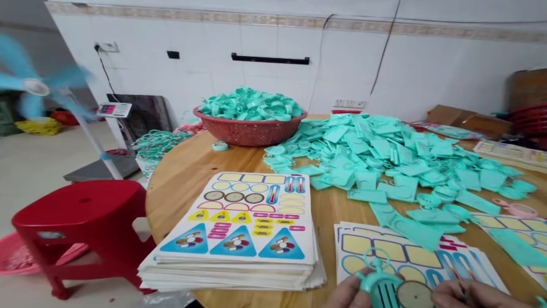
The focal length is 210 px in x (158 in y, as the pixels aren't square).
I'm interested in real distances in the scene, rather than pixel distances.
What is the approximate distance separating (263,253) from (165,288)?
0.127 meters

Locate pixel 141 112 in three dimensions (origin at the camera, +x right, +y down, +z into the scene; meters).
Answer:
(-1.037, -0.433, 1.834)

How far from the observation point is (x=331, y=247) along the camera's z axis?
1.074 ft

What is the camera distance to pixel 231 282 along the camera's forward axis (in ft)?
0.872

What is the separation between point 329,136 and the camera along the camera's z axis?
0.644 metres

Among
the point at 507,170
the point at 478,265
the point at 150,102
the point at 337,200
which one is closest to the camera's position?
the point at 478,265

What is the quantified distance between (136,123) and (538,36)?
3.012 m

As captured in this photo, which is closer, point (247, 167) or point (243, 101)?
point (247, 167)

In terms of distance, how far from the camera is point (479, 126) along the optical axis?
1167 mm

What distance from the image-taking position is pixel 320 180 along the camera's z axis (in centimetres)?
50.0

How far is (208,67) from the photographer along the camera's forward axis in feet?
5.385

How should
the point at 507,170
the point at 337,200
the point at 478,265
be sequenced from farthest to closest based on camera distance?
the point at 507,170, the point at 337,200, the point at 478,265

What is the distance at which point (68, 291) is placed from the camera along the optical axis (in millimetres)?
960

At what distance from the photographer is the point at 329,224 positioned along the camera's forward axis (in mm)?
370

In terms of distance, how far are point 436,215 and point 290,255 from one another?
0.314 m

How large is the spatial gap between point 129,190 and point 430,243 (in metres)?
0.959

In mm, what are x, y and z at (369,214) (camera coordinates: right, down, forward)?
(194, 162, 396)

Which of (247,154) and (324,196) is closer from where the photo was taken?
(324,196)

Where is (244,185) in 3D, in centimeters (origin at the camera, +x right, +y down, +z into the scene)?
(-5.9, 8.9, 45.5)

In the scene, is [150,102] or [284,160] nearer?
[284,160]

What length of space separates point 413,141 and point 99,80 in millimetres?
2110

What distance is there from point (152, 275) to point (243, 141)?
48.7 centimetres

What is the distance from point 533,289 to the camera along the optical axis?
23.9cm
